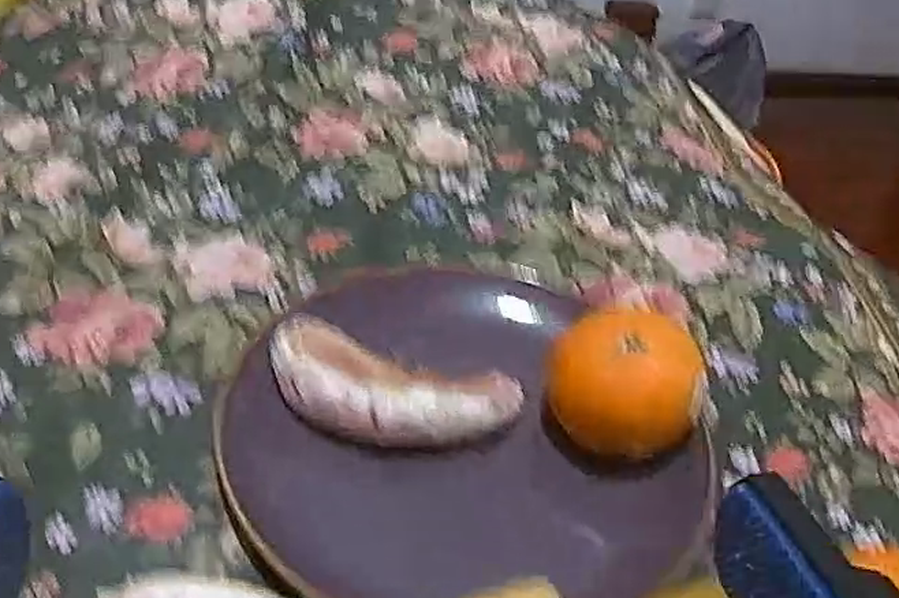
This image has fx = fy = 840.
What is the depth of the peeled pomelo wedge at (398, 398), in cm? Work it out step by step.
True span ≈ 9.6 cm
Edges: (269, 360), (503, 430)
Apparent span = √((503 - 269)² + (430 - 360)²) = 244 px
Depth = focal length · true span / apparent span = 840 · 9.6 / 244 = 33.0 cm
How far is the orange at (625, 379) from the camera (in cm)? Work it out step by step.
True span ≈ 6.2 cm
Edges: (619, 462), (632, 305)
Apparent span = √((632 - 619)² + (462 - 305)²) = 158 px
Depth = focal length · true span / apparent span = 840 · 6.2 / 158 = 33.0 cm
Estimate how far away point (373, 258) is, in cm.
43.1
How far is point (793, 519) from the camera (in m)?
0.093
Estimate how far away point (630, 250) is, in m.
0.452
